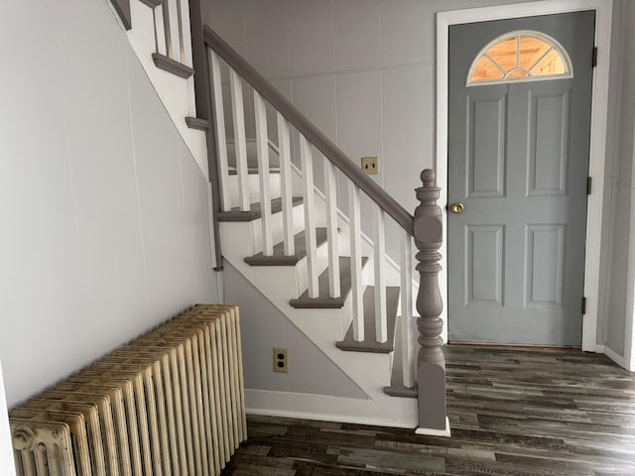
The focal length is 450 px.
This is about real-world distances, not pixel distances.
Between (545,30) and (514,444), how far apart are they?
93.8 inches

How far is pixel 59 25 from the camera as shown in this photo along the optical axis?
1332mm

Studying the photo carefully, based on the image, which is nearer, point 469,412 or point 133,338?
point 133,338

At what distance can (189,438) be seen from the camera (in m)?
1.54

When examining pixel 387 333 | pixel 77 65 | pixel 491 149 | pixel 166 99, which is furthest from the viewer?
pixel 491 149

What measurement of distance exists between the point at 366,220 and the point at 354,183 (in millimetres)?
1090

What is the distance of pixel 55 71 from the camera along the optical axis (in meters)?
1.31

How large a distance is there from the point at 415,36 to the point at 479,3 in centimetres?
43

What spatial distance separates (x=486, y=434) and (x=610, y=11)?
252 centimetres

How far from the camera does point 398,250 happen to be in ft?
10.2

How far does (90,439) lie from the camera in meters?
1.10

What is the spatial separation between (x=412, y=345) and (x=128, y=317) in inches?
59.0

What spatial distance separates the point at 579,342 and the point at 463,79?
6.22ft

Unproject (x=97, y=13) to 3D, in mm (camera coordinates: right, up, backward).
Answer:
(-732, 749, -1499)

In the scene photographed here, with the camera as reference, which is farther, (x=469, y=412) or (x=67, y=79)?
(x=469, y=412)

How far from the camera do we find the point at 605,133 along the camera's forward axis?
2.76 meters

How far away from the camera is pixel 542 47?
281cm

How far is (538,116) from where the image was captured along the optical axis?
112 inches

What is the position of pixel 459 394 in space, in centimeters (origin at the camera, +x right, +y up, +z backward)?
(78, -85, -245)

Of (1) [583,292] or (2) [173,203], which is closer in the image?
(2) [173,203]

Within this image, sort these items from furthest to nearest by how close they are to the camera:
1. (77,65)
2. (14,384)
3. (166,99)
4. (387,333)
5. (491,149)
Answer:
(491,149)
(387,333)
(166,99)
(77,65)
(14,384)

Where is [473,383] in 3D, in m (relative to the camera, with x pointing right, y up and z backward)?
(0.89, -0.83, -2.57)

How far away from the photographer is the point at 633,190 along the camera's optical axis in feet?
8.39
